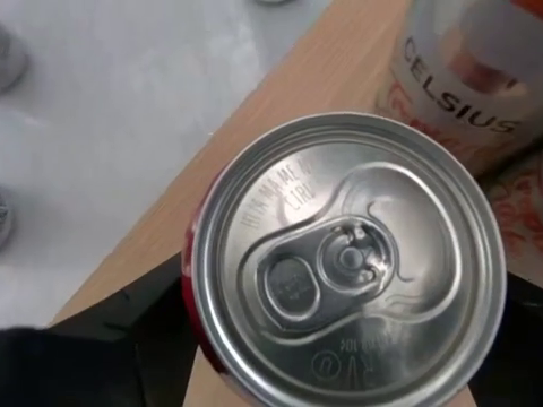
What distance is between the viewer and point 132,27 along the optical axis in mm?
268

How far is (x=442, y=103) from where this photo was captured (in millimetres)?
93

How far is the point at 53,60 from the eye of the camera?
270mm

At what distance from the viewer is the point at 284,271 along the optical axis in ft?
0.208

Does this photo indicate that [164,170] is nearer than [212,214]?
No

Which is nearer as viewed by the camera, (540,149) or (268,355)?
(268,355)

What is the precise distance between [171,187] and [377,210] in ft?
0.485

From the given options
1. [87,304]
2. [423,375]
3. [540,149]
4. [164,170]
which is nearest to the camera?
[423,375]

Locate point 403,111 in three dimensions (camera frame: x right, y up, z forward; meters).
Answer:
(0.041, 0.029, 0.112)

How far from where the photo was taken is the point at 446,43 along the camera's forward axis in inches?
3.19

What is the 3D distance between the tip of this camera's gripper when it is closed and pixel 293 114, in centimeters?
10.6

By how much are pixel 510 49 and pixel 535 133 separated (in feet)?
0.112

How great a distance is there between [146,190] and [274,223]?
7.68 inches

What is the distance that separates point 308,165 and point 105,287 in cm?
15.7

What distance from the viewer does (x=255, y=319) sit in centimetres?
6.2

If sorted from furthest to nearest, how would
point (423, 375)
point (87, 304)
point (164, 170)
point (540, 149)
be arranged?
point (164, 170) > point (87, 304) > point (540, 149) > point (423, 375)

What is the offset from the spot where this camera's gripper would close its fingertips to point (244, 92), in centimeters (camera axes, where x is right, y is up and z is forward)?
(-3.4, 9.3, 13.9)

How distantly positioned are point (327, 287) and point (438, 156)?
32 millimetres

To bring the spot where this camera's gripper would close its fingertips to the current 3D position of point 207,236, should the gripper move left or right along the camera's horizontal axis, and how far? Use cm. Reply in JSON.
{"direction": "left", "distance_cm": 2.8}

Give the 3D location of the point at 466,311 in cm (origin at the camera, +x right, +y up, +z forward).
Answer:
(3.3, -1.8, 6.1)

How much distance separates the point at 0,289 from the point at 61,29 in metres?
0.186

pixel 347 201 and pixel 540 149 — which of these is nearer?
pixel 347 201

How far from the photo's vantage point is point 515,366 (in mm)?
68

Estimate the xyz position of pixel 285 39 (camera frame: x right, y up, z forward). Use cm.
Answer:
(1.0, 11.3, 25.2)

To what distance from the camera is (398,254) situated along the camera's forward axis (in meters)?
0.063

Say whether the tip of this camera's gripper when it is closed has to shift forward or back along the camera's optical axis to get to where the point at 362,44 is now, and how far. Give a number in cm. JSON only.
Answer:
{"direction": "forward", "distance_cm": 8.7}

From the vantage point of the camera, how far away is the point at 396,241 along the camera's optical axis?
6.3 centimetres
